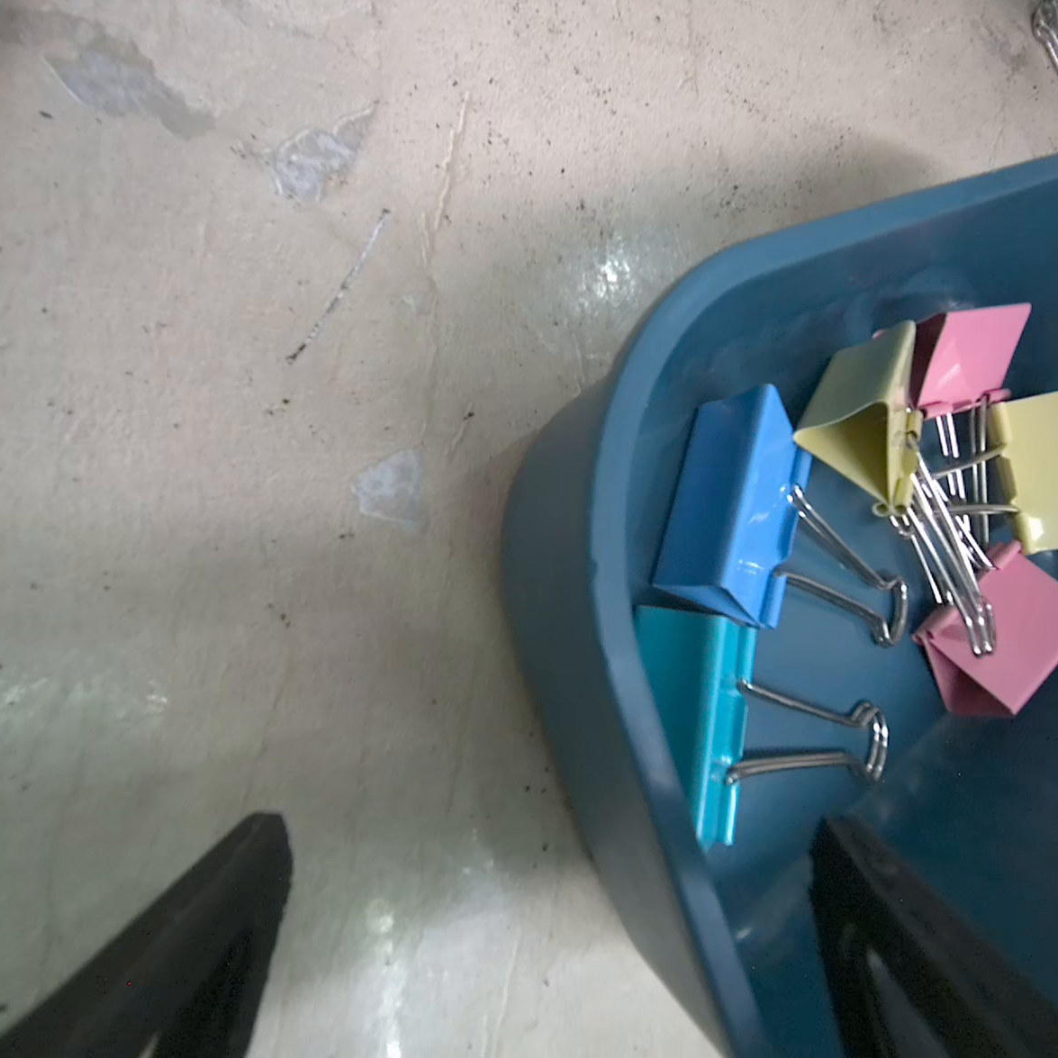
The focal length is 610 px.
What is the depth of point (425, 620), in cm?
12.9
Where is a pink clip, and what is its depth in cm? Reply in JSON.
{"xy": [966, 343], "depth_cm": 18.9}
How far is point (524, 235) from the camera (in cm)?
14.9
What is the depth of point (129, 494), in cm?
10.8
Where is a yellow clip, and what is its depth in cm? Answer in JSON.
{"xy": [858, 429], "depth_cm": 16.3}
